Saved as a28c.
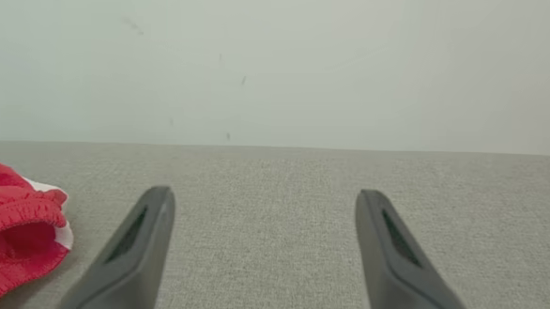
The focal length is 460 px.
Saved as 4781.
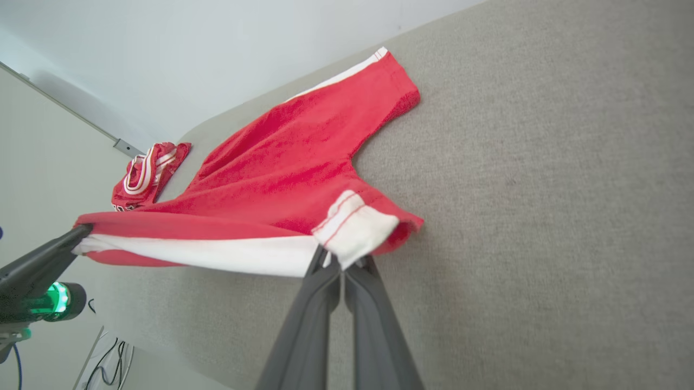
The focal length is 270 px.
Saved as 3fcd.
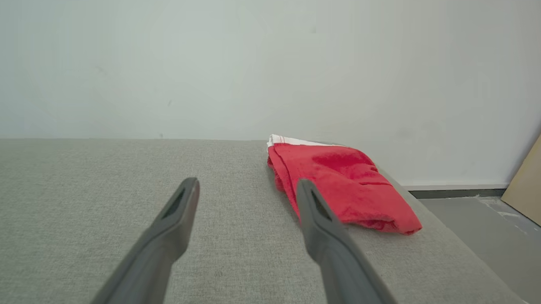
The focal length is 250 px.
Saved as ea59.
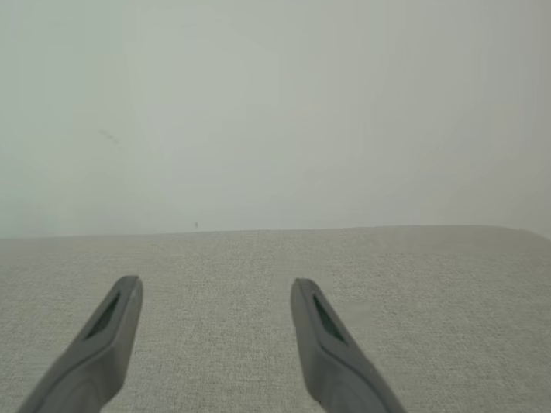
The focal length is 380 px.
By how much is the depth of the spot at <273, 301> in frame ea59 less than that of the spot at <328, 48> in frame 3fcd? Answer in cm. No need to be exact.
35 cm
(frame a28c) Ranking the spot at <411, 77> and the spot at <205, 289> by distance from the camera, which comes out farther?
the spot at <411, 77>
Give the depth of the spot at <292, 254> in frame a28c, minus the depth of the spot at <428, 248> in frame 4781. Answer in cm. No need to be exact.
9 cm
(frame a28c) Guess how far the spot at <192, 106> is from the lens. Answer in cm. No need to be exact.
71 cm
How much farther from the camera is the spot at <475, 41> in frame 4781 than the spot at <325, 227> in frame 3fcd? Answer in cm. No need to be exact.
21 cm
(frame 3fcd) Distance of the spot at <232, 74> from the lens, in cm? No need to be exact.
64 cm
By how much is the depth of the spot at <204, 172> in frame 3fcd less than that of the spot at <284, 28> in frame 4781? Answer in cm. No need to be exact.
33 cm
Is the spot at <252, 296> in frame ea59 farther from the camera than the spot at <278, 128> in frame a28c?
nope
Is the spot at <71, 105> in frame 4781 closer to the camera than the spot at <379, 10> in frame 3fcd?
nope
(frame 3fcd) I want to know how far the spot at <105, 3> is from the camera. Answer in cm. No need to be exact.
52 cm
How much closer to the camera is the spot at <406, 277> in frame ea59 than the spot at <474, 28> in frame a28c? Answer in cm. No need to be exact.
28 cm
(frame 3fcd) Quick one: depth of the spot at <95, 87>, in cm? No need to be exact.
59 cm
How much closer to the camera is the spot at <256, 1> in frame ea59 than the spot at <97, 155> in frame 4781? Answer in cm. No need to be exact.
48 cm
